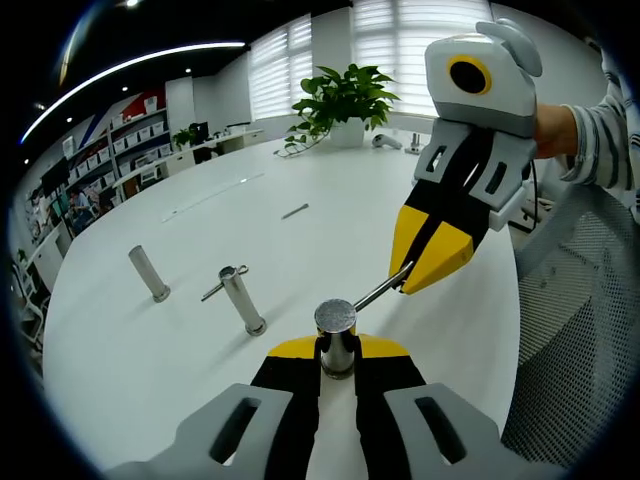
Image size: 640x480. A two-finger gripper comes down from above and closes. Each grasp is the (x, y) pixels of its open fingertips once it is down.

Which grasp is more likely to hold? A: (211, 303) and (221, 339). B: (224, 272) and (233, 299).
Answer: A

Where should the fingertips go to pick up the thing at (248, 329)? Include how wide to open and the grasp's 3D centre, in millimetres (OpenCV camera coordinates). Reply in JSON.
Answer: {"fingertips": [[219, 298], [262, 313]], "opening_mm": 42, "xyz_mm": [-68, 44, 136]}

